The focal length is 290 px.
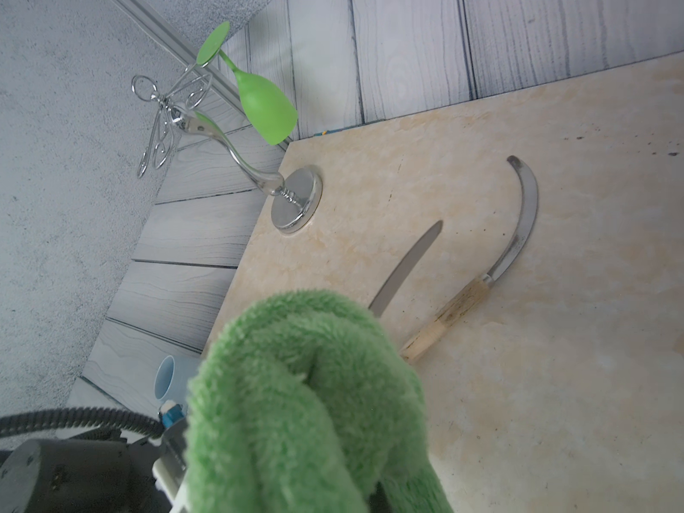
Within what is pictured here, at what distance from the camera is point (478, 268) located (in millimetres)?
362

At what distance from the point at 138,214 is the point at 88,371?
1.076ft

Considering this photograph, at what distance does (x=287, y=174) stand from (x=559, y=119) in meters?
0.53

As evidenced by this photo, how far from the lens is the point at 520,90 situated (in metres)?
0.42

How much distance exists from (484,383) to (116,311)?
70.0cm

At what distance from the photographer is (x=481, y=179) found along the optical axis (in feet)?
1.32

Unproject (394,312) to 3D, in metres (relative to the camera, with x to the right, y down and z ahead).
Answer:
(0.073, 0.075, 0.409)

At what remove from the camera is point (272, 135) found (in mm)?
539

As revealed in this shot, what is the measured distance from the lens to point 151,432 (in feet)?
0.55

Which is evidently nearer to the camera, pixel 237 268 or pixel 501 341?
pixel 501 341

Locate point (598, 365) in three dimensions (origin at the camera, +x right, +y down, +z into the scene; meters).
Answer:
(0.228, 0.091, 0.266)

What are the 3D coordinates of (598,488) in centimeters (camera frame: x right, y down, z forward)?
(20.9, 17.6, 23.8)

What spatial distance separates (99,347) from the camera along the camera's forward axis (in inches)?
22.69

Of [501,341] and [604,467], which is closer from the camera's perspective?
[604,467]

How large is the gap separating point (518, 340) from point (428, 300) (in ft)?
0.35

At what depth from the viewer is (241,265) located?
2.337 feet

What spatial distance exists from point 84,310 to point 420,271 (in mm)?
657

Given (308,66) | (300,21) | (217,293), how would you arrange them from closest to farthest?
(300,21), (308,66), (217,293)

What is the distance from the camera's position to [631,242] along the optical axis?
0.29 m

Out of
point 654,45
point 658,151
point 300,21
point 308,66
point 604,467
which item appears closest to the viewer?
point 604,467

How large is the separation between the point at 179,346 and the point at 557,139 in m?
0.81

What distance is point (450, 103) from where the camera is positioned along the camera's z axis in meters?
0.50

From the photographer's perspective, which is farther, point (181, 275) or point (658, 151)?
point (181, 275)
